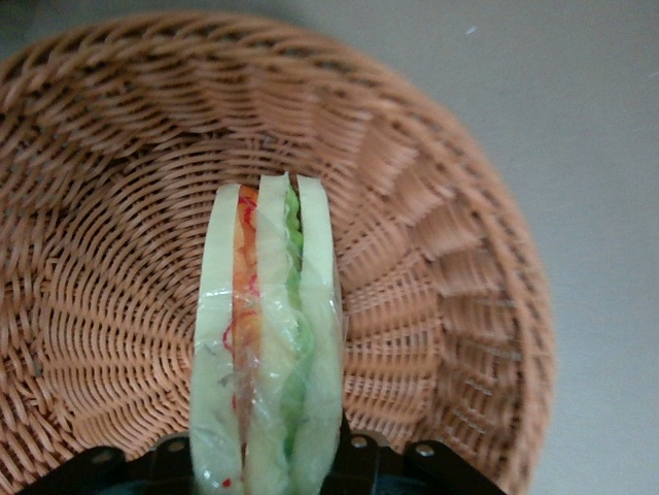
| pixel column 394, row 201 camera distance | 7.1 inches |
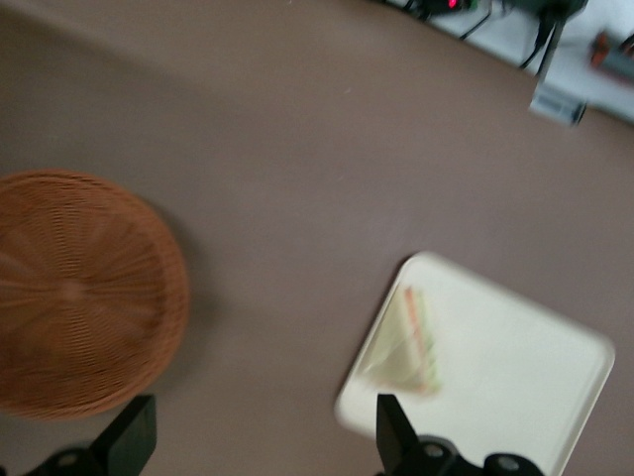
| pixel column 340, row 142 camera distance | 20.9 inches |
